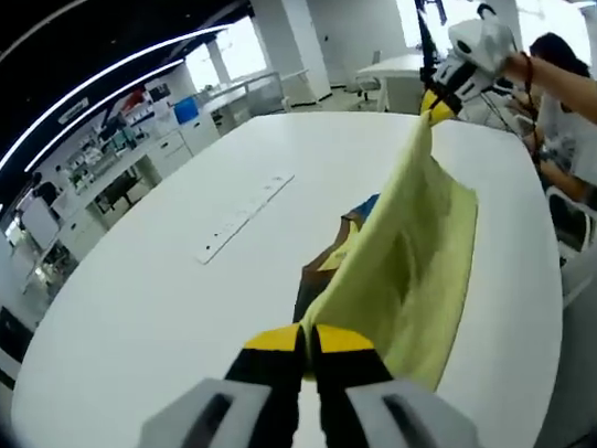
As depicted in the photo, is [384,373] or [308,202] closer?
[384,373]

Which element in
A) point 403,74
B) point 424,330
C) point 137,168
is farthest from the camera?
point 137,168

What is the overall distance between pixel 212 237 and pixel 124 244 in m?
0.373

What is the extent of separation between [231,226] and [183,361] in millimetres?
279

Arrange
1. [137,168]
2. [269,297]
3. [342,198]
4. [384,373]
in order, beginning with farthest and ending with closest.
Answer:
[137,168] > [342,198] > [269,297] > [384,373]

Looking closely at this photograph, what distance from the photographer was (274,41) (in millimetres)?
3482

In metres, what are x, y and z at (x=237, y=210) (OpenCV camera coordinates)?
(-0.134, -0.031, 0.504)

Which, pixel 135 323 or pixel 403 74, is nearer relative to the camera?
pixel 135 323

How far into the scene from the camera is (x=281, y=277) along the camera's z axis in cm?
33.8

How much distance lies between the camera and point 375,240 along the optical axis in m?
0.154

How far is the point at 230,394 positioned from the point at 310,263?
28.3cm

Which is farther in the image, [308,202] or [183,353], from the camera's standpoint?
[308,202]

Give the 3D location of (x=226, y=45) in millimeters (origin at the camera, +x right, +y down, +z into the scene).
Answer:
(-1874, -4593, 4505)

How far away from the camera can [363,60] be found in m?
3.851

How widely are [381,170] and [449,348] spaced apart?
380mm

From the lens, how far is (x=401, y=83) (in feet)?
6.671

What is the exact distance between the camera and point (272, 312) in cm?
29.7

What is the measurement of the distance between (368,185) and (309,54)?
14.600 feet

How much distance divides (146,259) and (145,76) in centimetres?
708.3

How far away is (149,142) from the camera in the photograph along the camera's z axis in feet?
6.939

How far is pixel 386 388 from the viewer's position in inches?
2.32

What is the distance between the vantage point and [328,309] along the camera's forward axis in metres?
0.129

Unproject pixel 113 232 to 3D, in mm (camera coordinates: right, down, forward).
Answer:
(-690, 25, 665)
